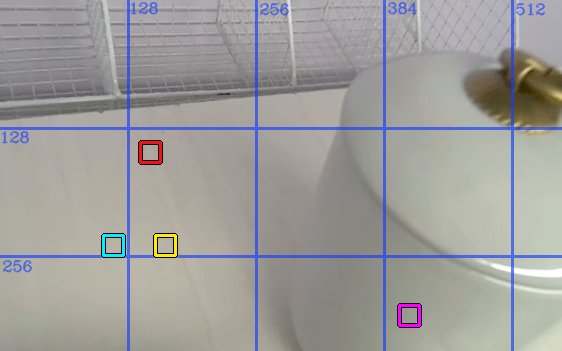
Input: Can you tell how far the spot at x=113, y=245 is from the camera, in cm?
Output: ~16.9 cm.
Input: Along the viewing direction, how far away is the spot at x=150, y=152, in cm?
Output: ~20.4 cm.
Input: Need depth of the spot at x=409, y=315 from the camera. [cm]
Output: ~10.9 cm.
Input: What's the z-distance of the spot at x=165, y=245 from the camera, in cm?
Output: ~17.3 cm.
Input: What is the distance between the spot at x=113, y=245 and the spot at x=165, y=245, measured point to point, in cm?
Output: ~1.7 cm.
